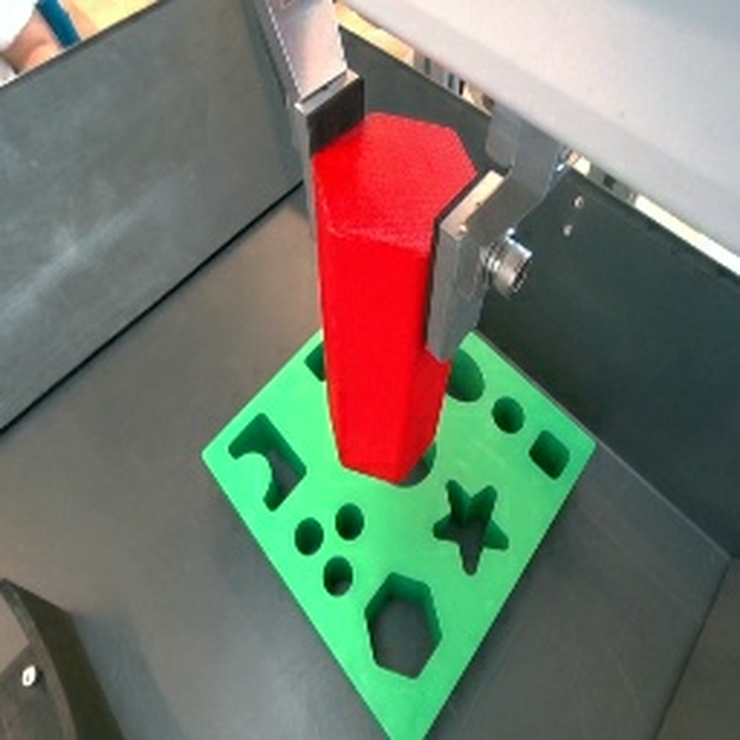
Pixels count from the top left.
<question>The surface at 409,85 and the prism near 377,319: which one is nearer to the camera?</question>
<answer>the prism near 377,319</answer>
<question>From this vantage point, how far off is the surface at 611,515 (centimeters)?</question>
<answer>about 38 cm</answer>
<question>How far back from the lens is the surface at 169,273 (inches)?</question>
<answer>about 20 in</answer>
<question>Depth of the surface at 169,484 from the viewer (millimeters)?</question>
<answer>about 407 mm</answer>
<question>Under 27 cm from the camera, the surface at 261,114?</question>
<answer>no</answer>
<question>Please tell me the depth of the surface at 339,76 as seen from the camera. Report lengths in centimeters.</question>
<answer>about 14 cm</answer>
